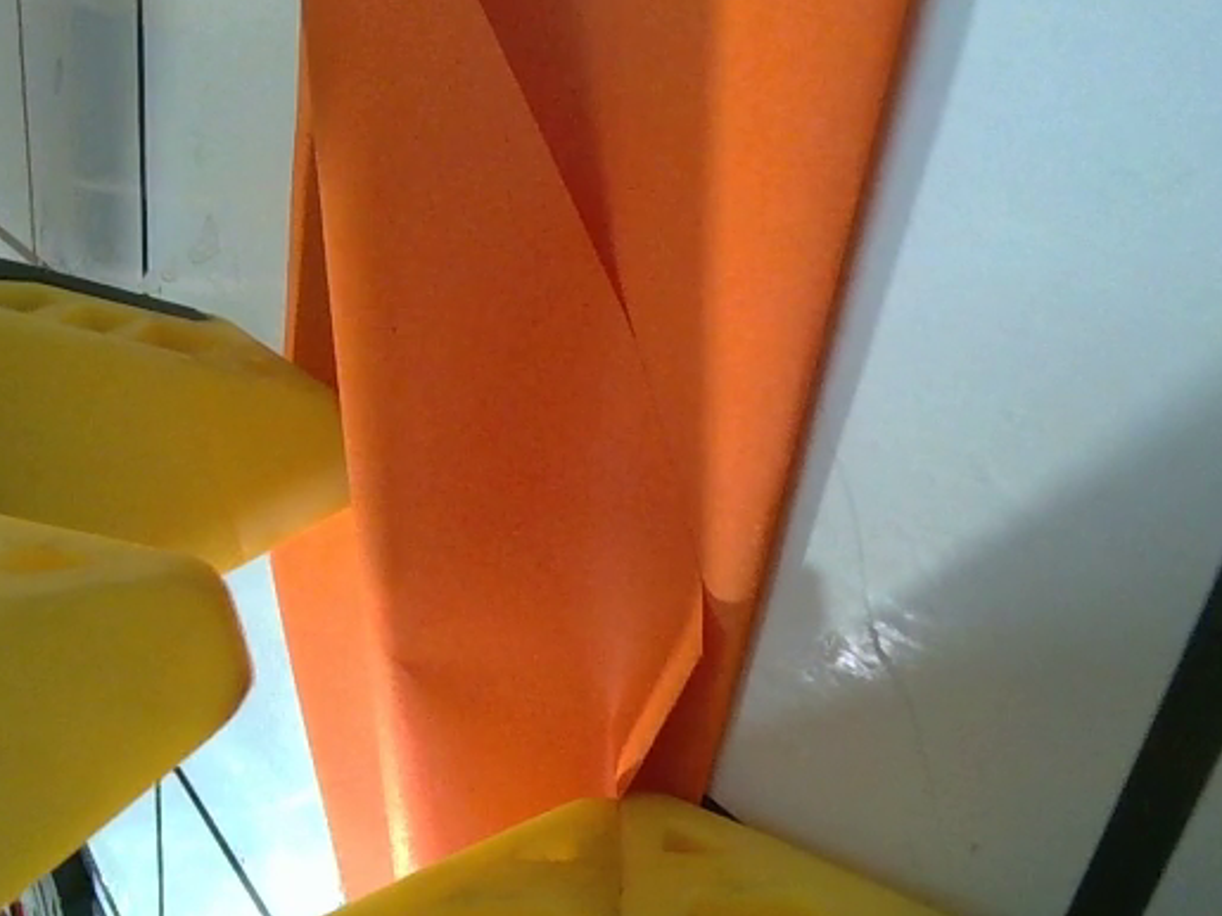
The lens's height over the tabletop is 2.5 inches.
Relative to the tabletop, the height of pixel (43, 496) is 1.4 inches.
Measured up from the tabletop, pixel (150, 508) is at 1.0 inches.
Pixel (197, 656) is 1.5 inches above the tabletop.
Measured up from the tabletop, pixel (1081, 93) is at 0.0 inches.
